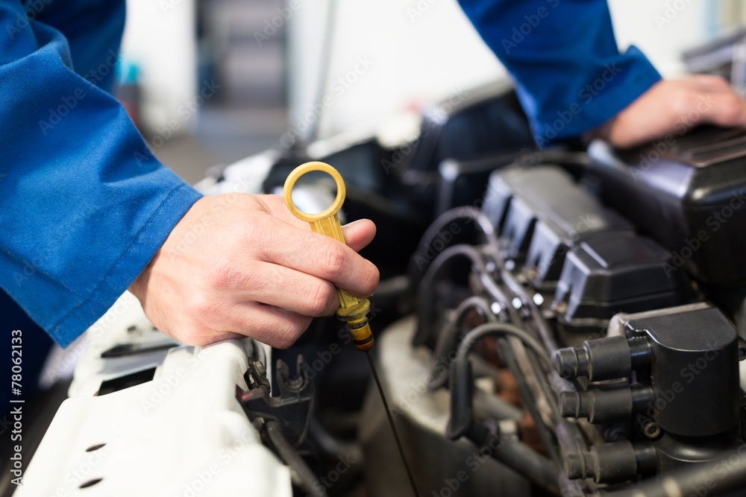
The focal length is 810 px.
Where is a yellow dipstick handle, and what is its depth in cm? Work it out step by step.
Position in the image: (333, 230)
Edges: (305, 163), (366, 351)
Size in the image = √((366 − 305)² + (351 − 163)²) = 198 px
Actual size ≈ 9.0 cm
Distance from the camera = focal length × actual size ÷ size in the image = 810 × 9.0 ÷ 198 = 36.8 cm
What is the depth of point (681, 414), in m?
0.369
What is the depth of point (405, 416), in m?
0.535
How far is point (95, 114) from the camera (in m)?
0.417
